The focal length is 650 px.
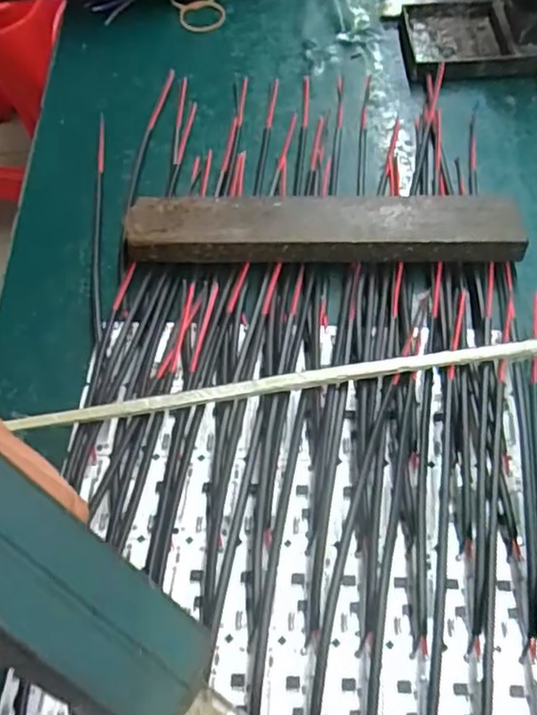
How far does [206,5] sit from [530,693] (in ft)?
1.497

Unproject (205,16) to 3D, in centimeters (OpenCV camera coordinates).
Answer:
(-4.5, -24.6, 45.4)

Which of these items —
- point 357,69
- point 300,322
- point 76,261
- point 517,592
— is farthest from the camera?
point 357,69

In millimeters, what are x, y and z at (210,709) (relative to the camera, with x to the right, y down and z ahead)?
(-14, 86, 168)

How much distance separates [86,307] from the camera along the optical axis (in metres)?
0.334

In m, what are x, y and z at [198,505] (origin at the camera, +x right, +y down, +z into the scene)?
(-0.029, 0.061, 0.278)

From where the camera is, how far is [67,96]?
0.415m

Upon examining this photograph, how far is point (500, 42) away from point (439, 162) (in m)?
0.121

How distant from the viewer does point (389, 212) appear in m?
0.326

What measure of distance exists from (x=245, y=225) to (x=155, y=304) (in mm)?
60

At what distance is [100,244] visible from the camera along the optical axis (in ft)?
1.174

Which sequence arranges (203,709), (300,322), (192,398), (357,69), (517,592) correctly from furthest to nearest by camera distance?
(357,69) > (300,322) > (192,398) > (517,592) > (203,709)

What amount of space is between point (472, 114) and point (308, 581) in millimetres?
288

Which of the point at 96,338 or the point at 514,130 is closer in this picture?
the point at 96,338

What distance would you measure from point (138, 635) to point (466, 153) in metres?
0.314

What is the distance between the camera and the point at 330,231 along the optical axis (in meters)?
0.316

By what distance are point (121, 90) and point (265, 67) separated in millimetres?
96

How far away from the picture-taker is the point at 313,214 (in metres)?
0.327

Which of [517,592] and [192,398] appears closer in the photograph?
[517,592]

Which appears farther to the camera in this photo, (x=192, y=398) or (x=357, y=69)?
(x=357, y=69)

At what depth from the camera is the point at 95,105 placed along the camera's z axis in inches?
16.31

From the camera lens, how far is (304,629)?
252 mm

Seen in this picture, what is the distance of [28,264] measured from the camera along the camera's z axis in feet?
1.162
